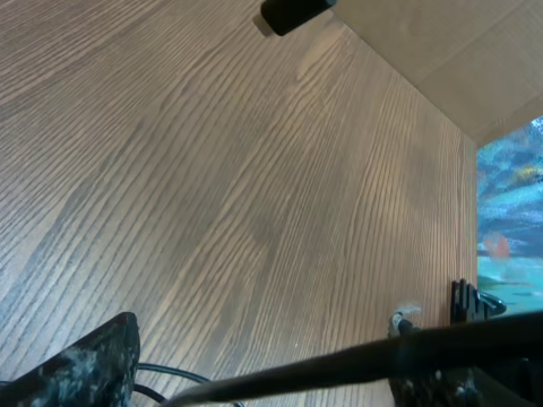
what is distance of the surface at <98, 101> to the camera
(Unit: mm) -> 374
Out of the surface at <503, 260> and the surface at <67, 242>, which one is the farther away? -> surface at <503, 260>
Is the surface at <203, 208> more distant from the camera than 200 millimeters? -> yes
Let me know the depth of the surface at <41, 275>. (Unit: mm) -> 285
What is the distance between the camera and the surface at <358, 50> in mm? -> 709
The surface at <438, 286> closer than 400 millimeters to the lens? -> no
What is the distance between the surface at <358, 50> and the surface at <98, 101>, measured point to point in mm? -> 517
